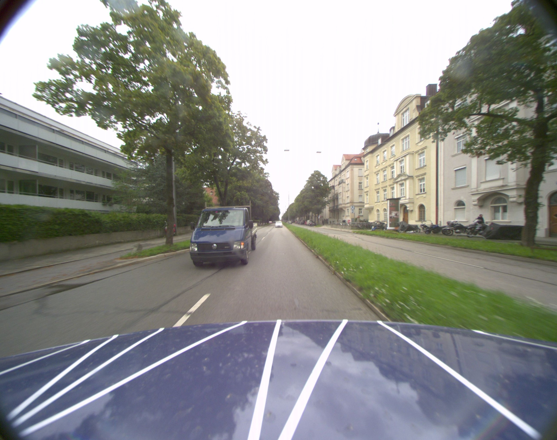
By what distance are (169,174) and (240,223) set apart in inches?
222

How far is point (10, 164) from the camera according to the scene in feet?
45.1

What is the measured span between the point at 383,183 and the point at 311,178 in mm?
34555

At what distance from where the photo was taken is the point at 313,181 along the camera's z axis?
67.0 metres

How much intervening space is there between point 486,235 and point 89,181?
34466mm

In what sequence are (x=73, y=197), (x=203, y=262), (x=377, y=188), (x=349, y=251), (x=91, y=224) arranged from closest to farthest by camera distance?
(x=203, y=262)
(x=349, y=251)
(x=91, y=224)
(x=73, y=197)
(x=377, y=188)

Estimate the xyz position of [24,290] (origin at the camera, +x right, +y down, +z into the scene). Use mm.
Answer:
(-6620, 1765, 5081)

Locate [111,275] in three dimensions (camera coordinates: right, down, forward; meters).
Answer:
(-5.54, 1.77, 6.45)

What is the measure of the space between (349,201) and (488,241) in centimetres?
4169

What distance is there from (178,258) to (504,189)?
983 inches

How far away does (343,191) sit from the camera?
57.9 m

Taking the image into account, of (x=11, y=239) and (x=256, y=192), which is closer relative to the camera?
(x=11, y=239)

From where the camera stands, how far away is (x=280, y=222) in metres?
46.7

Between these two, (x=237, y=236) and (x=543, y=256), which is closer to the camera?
(x=237, y=236)

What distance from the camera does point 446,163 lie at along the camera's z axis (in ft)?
75.1

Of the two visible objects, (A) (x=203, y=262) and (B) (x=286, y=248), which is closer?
(A) (x=203, y=262)

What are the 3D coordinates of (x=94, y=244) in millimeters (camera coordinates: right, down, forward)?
(-10413, 1232, 10999)

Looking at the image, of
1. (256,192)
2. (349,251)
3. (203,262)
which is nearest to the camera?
(203,262)

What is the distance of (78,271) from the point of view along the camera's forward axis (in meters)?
6.68

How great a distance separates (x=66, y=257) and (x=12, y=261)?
143 centimetres

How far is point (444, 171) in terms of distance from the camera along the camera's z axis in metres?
23.1

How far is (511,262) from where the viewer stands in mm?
8006

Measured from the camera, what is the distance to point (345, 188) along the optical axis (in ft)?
190
